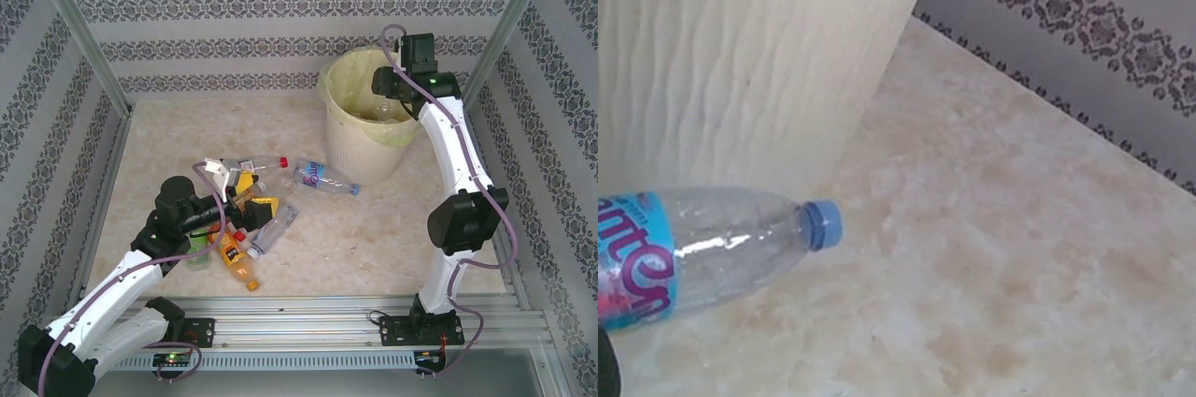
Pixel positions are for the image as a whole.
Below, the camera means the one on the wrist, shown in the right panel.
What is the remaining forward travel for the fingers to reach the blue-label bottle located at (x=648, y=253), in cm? 21.0 cm
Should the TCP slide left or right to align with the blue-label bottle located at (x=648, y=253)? left
